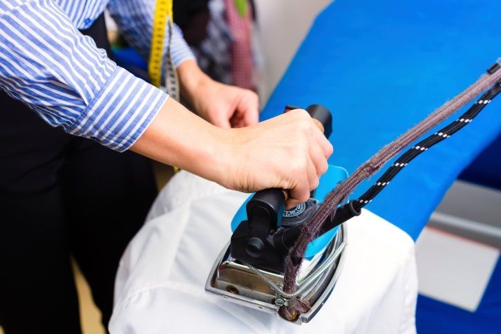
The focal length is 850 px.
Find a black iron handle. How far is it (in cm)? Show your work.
Location: (277, 197)
Opposite edges: (253, 227), (325, 108)
Span in pixels = √((325 - 253)² + (227 - 108)²) = 139 px
Real span ≈ 13.1 cm
Distance from the camera = focal length · real span / span in pixels = 850 · 13.1 / 139 = 80.1 cm
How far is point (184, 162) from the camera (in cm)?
81.4
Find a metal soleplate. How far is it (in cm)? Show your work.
Location: (260, 292)
Opposite edges: (205, 285), (336, 280)
Span in pixels = √((336 - 205)² + (285 - 280)²) = 131 px
Real span ≈ 13.2 cm
Distance from the camera = focal length · real span / span in pixels = 850 · 13.2 / 131 = 85.6 cm
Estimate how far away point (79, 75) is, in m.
0.779
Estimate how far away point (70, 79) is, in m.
0.773
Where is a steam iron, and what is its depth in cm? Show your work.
Location: (273, 244)
Opposite edges: (251, 306), (329, 113)
Span in pixels = √((329 - 251)² + (306 - 113)²) = 208 px
Real span ≈ 20.7 cm
Distance from the camera = focal length · real span / span in pixels = 850 · 20.7 / 208 = 84.6 cm
